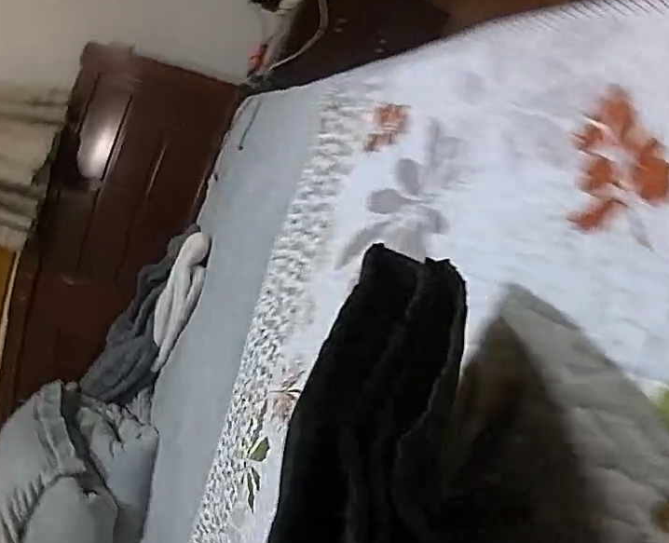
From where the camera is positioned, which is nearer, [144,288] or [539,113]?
[539,113]

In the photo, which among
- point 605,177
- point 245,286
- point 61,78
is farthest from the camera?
point 61,78

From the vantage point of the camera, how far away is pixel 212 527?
2.436 ft

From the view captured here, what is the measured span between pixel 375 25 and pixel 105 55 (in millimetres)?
904

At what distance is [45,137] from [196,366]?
1.138 m

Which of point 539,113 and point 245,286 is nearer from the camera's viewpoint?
point 539,113

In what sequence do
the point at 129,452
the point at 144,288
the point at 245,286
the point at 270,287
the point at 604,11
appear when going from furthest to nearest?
the point at 144,288 > the point at 129,452 > the point at 245,286 > the point at 270,287 > the point at 604,11

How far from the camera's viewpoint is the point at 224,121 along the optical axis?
6.103 feet

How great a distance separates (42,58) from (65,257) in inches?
29.24

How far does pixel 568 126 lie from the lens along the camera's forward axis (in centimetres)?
27.5

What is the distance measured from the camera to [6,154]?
1.676m

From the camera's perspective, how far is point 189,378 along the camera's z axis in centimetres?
117.6

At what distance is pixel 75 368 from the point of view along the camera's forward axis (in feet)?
6.392

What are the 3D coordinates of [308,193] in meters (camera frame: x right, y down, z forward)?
(-0.031, -0.098, 0.708)

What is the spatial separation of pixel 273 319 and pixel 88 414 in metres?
1.087

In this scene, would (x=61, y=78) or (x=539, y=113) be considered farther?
(x=61, y=78)

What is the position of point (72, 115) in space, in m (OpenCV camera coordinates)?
(-0.902, -0.590, 1.824)

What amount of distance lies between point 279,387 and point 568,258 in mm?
411

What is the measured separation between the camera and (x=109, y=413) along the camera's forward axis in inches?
61.61

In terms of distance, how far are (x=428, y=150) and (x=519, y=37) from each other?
11.7 cm

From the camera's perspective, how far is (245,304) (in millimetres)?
906

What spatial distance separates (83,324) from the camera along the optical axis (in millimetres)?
1926

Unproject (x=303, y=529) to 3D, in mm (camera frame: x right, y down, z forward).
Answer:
(-6, 45, 94)
